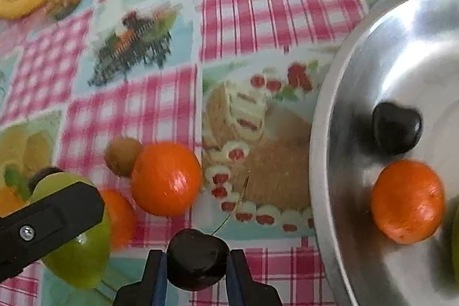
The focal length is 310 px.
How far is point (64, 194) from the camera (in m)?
0.110
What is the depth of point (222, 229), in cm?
16.7
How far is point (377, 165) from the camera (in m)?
0.139
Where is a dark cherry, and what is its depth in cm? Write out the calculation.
Location: (198, 257)
Edges: (193, 291), (200, 231)
Apparent size = √((200 - 193)² + (291 - 231)²) = 60 px
Real size ≈ 2.5 cm
Distance from the camera = focal length · real size / apparent size = 310 · 2.5 / 60 = 12.9 cm
